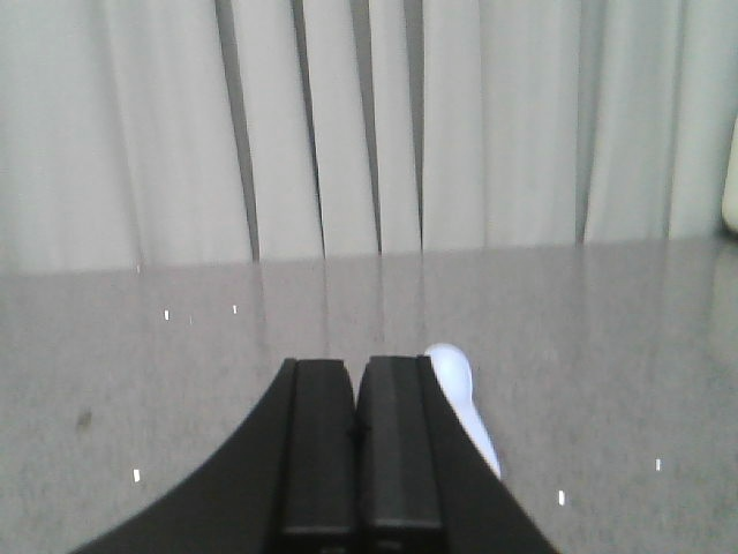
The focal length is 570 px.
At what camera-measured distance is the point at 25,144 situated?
789 millimetres

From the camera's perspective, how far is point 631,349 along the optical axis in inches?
19.73

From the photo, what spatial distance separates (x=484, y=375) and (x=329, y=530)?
1.379 ft

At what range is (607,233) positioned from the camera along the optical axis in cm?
82.6

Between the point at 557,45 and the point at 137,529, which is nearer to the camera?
the point at 137,529

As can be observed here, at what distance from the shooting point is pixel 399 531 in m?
0.068

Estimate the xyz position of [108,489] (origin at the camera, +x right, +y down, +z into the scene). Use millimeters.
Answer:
(-153, 147, 358)

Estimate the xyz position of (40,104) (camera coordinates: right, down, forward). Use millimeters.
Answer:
(-421, -199, 772)

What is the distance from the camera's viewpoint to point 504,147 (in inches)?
31.72

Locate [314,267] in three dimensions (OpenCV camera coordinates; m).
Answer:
(-0.056, 0.020, 0.777)

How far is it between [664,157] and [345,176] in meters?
0.454

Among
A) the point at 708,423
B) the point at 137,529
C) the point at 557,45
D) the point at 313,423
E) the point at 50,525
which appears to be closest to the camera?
the point at 137,529

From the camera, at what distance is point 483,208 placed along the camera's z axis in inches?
32.30

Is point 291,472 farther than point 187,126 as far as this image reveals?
No

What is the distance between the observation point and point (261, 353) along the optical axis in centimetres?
53.1

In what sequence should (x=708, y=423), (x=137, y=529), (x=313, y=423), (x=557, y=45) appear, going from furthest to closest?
1. (x=557, y=45)
2. (x=708, y=423)
3. (x=313, y=423)
4. (x=137, y=529)

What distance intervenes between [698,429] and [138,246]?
717 millimetres

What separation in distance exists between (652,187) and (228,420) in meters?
0.687

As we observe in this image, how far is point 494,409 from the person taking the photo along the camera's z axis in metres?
0.421

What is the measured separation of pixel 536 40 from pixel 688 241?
35.0 cm

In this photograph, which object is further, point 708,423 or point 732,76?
point 732,76

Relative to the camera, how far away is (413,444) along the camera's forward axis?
8.3 centimetres

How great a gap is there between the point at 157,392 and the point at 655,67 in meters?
0.745
